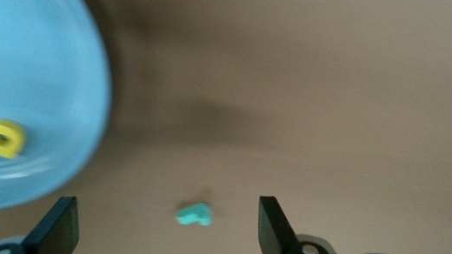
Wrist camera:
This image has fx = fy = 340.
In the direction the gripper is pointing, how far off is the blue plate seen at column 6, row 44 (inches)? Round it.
2 in

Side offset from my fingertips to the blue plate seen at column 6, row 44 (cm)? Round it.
left: 10 cm

